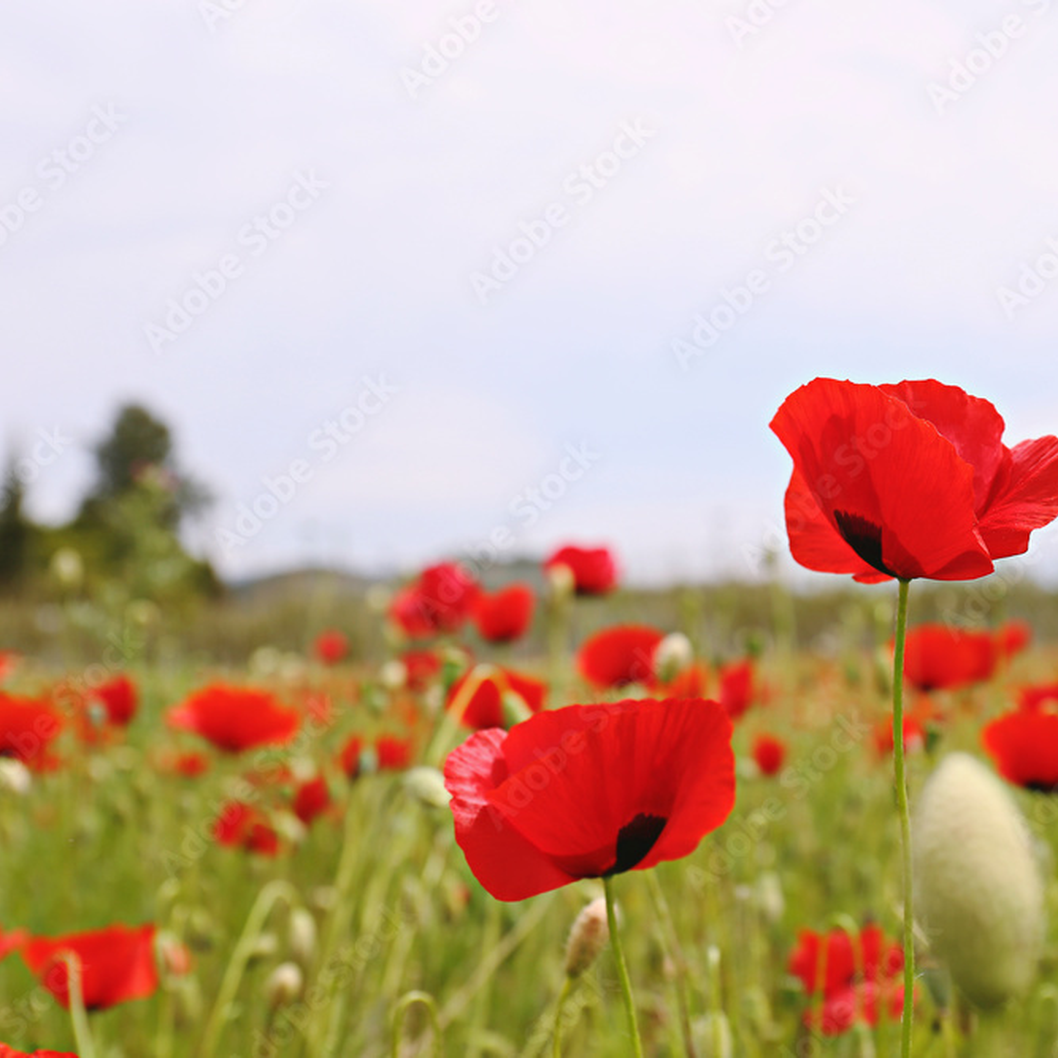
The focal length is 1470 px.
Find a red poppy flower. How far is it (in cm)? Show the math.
Location: (590, 792)
Opposite edges: (457, 827), (733, 754)
Size in pixels = sqrt((733 - 457)**2 + (827 - 754)**2) = 285 px
Real size ~ 6.7 cm
Distance = focal length * real size / size in pixels = 1470 * 6.7 / 285 = 34.6 cm
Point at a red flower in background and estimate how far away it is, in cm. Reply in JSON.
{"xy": [912, 481], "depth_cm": 34.0}
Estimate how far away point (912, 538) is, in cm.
34.6
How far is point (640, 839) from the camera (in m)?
0.36
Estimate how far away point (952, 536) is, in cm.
34.1
